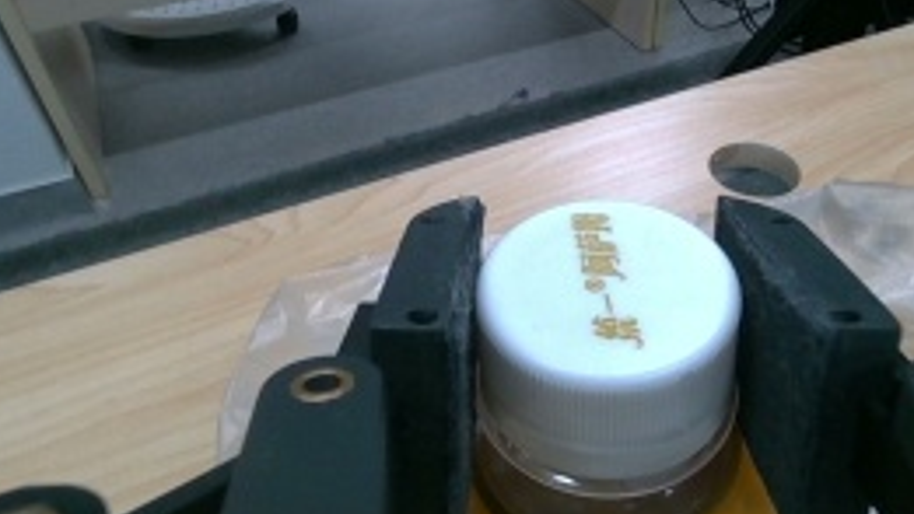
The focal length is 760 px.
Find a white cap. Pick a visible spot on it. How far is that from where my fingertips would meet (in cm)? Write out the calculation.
Where the fingertips would meet: at (583, 267), depth ≈ 11.4 cm
White cap: at (607, 288), depth ≈ 9.1 cm
Forward = object depth − fingertip depth = 9.1 − 11.4 = -2.3 cm
Right of the fingertips ≈ 0.1 cm
Down from the fingertips ≈ 0.1 cm
Straight-line distance = √(forward² + right² + down²) = √((-2.3)² + 0.1² + 0.1²) = 2.3 cm
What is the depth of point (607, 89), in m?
1.584
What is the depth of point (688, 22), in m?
1.703
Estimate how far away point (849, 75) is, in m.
0.489
